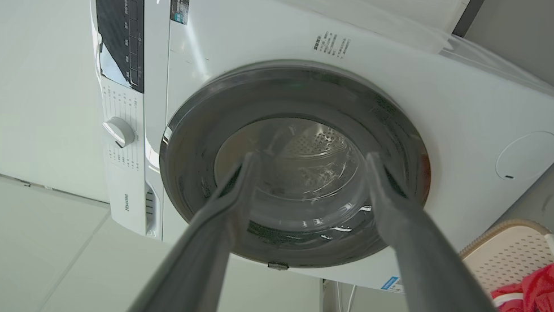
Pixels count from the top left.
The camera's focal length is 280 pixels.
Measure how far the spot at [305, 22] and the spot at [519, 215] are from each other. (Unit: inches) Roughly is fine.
~22 inches
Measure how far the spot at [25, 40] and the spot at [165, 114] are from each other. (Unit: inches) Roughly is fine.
~41 inches
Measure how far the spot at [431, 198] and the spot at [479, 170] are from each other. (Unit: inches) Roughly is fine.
~4 inches
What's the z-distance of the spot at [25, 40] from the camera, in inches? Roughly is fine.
~43 inches
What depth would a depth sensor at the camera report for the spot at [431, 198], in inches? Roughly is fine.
~21 inches
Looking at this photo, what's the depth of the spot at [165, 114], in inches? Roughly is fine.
~19 inches
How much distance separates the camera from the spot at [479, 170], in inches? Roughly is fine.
~19 inches
